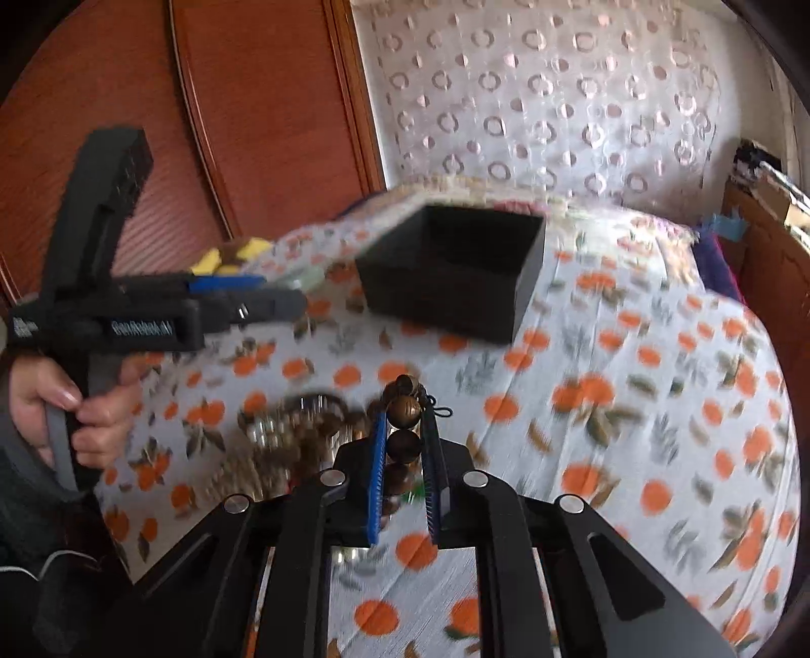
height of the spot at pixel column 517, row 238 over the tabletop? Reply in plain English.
Its height is 3.1cm.

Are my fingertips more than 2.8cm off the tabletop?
Yes.

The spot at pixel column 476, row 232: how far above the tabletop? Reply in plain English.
Its height is 3.0cm.

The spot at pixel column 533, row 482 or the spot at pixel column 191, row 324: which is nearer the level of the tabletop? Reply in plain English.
It's the spot at pixel column 533, row 482.

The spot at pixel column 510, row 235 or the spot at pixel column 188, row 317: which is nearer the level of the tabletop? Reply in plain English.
It's the spot at pixel column 510, row 235.

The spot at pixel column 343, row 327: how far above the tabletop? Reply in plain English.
Its height is 0.0cm.

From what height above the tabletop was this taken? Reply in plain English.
It's 16.4cm up.

